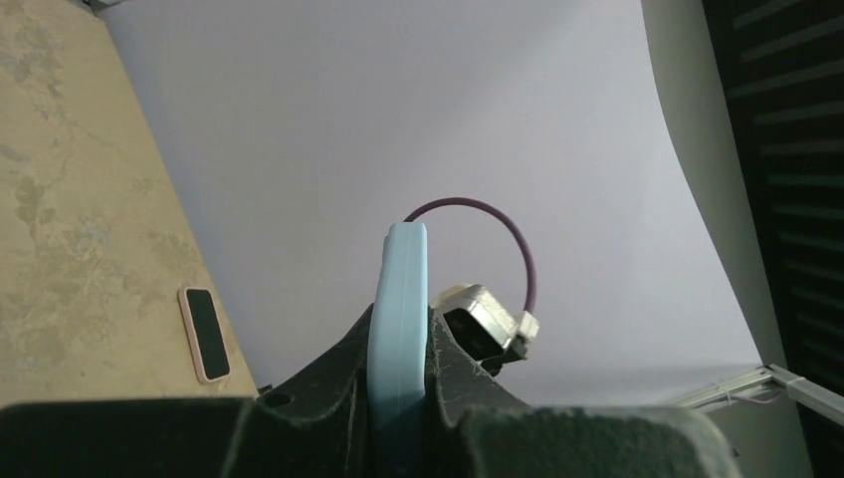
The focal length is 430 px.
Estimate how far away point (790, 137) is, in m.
1.953
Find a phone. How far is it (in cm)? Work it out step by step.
Pixel: (206, 341)
Opposite edges: (193, 287), (215, 380)
Size in pixels = √((215 − 193)² + (380 − 287)²) = 96 px
Physical size ≈ 15.1 cm
Distance = focal length × physical size ÷ size in pixels = 430 × 15.1 ÷ 96 = 67.6 cm
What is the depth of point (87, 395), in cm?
44.7
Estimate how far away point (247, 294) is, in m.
0.794
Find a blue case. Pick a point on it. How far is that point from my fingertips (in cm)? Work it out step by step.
Where the fingertips would meet: at (405, 313), depth ≈ 14.8 cm
Blue case: at (399, 309), depth ≈ 9.6 cm
Forward = object depth − fingertip depth = 9.6 − 14.8 = -5.2 cm
Right of the fingertips ≈ 0.1 cm
Down from the fingertips ≈ -0.9 cm
Distance = √(forward² + right² + down²) = √((-5.2)² + 0.1² + (-0.9)²) = 5.3 cm
